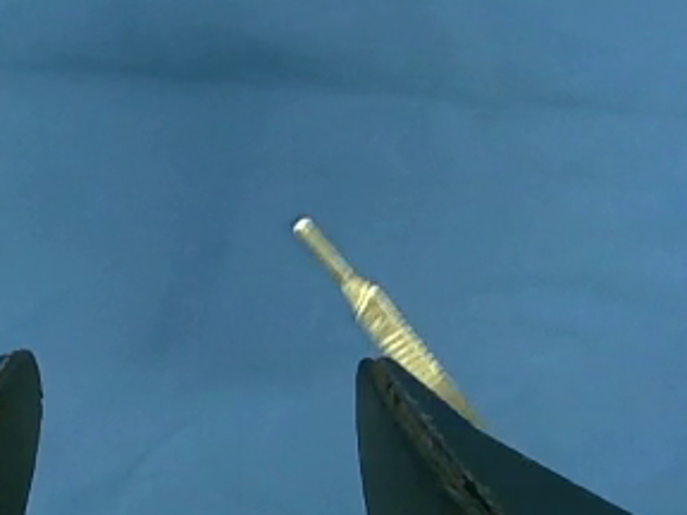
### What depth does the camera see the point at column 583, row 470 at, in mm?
That's 307 millimeters.

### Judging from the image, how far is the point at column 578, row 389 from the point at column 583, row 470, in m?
About 0.032 meters.

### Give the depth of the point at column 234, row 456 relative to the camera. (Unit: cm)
Its depth is about 29.0 centimeters.

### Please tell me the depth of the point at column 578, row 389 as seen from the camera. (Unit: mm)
293 millimeters, roughly.

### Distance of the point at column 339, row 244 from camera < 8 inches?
nope

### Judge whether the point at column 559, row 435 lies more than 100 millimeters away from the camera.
yep

